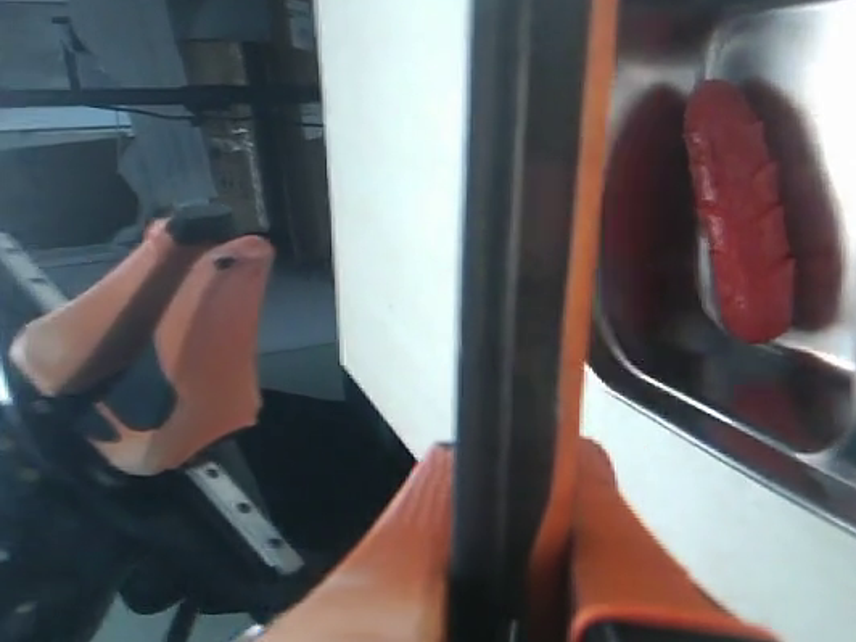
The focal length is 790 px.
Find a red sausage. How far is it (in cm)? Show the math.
Pixel: (734, 174)
Edges: (717, 80), (764, 341)
Size in the image = √((764 − 717)² + (341 − 80)²) = 265 px
Real size ≈ 9.5 cm
Distance from the camera = focal length × real size ÷ size in the image = 790 × 9.5 ÷ 265 = 28.3 cm
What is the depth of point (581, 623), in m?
0.07
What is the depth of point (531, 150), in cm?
7.0
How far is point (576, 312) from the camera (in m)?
0.07
